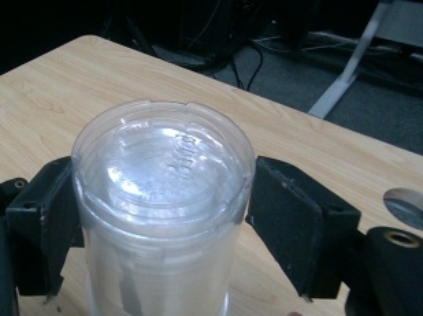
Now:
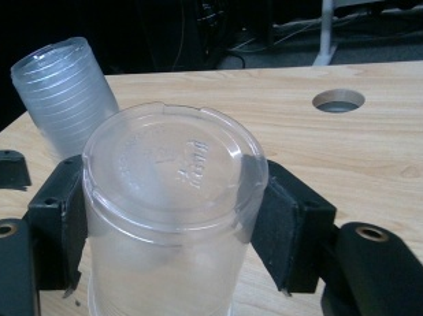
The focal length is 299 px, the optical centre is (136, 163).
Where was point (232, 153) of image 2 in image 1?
moved
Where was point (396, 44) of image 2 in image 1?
[412, 94]
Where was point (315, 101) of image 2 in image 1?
[383, 196]
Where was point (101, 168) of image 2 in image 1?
moved
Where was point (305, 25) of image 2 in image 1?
[338, 42]
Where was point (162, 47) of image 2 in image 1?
[188, 15]
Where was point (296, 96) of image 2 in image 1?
[363, 181]
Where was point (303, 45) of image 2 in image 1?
[325, 62]
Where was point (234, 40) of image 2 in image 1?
[260, 31]
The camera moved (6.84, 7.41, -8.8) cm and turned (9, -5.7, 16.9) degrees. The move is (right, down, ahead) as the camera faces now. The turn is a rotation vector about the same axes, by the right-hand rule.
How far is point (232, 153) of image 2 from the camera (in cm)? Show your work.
Same point in image 1: it moved, so can't triangulate
Depth by eye ≈ 8.7 cm
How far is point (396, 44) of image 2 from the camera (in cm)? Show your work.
Same point in image 1: (412, 94)
Lens distortion: small
With the camera's turn undone = (412, 94) rotated by (-9, 5.7, -16.9) degrees = (429, 52)
Disparity in x = 429 - 396 = 33 px
Pixels from centre = 429 - 136 = 293 px
Depth = (focal length × move right - pixels from centre × move ahead) / disparity = (299 × 6.84 - 293 × (-8.8)) / 33 = (2045.16 - (-2578.4)) / 33 = 4623.56 / 33 = 140.1 cm
